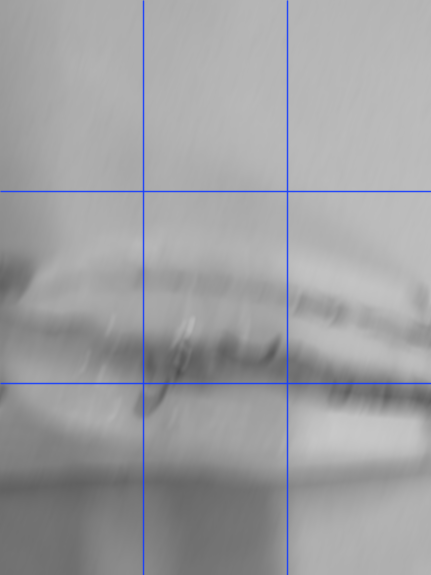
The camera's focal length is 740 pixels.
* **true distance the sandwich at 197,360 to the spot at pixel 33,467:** 57 mm
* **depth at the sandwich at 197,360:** 139 mm
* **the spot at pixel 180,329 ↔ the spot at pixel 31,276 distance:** 28 mm
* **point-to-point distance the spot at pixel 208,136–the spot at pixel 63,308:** 111 mm
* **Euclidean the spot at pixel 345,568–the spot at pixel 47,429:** 102 mm
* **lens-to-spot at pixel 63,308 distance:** 131 mm
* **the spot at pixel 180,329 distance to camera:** 139 mm
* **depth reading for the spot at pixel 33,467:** 170 mm
